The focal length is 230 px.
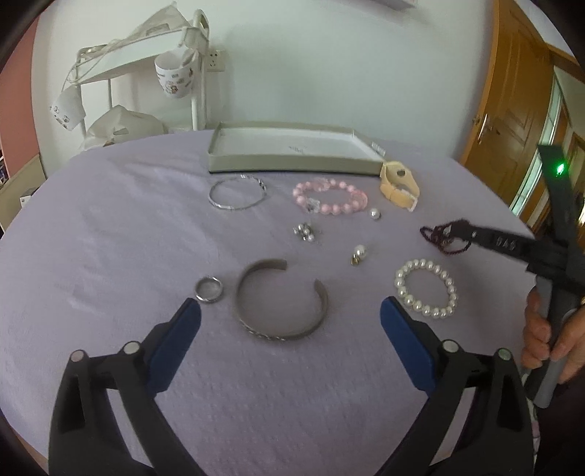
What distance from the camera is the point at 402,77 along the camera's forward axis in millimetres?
693

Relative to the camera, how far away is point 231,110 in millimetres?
714

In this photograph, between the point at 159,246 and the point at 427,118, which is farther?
the point at 427,118

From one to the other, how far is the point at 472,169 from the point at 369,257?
1282 millimetres

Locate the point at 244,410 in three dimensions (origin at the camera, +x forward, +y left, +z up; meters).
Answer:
(0.100, 0.027, -0.099)

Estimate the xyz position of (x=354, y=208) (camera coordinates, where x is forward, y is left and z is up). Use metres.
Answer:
(0.250, -0.073, 0.035)

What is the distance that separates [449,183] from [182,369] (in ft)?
1.789

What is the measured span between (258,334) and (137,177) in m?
0.286

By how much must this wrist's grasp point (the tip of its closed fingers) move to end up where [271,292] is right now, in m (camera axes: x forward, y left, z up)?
(0.033, 0.014, -0.005)

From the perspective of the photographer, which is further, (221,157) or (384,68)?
(384,68)

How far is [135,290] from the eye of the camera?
5.66 inches

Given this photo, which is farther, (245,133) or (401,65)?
(401,65)

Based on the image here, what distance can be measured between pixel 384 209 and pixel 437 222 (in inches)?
3.41

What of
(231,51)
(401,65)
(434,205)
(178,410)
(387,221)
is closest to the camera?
(178,410)

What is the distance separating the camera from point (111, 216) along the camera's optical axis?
201mm

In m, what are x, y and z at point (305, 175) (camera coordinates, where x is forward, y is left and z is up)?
(0.305, -0.020, 0.089)

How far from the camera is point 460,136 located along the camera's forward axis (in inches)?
36.66

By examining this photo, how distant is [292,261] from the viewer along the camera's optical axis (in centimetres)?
18.9

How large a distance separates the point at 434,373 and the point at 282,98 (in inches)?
34.46

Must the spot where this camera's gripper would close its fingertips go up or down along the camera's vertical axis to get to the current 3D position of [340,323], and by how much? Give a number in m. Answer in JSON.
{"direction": "down", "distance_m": 0.026}

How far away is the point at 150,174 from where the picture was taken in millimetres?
271

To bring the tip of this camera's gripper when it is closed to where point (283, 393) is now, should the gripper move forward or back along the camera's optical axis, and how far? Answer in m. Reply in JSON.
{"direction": "back", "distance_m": 0.020}

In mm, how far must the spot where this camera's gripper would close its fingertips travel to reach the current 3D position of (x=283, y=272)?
49

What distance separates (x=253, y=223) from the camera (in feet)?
0.712

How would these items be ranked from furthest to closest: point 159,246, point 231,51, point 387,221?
1. point 231,51
2. point 387,221
3. point 159,246

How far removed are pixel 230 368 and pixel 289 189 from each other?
210mm

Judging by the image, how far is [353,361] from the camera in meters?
0.129
